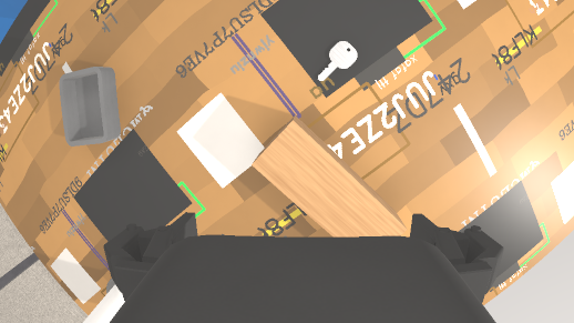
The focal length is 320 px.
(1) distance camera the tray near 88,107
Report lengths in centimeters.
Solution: Roughly 37.1 centimetres
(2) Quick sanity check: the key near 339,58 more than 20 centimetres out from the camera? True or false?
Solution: True
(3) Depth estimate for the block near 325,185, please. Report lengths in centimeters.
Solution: Roughly 32.3 centimetres
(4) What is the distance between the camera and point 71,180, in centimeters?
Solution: Roughly 40.1 centimetres
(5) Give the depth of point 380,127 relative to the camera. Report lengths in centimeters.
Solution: Roughly 35.8 centimetres
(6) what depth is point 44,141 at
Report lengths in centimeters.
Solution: Roughly 39.1 centimetres
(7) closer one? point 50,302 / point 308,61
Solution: Point 308,61
